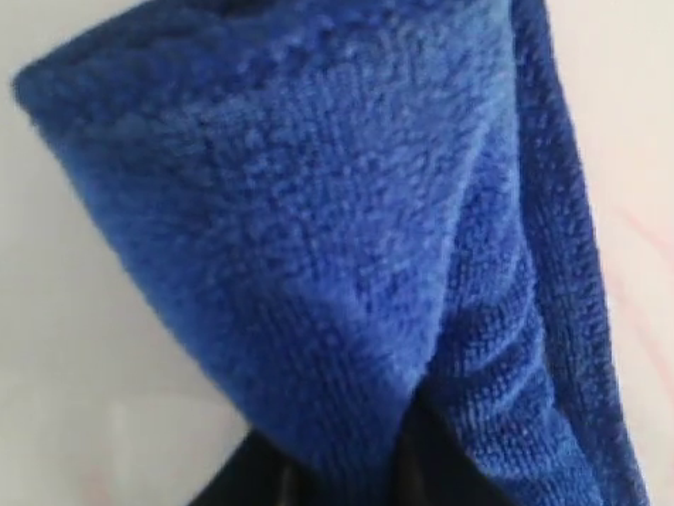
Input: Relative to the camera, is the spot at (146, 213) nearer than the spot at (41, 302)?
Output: yes
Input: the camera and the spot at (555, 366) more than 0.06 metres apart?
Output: yes
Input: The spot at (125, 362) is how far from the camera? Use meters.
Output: about 0.125 metres
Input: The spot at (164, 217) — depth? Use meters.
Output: about 0.079 metres
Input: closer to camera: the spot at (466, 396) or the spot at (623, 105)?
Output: the spot at (466, 396)
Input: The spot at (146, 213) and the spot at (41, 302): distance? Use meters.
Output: about 0.050 metres
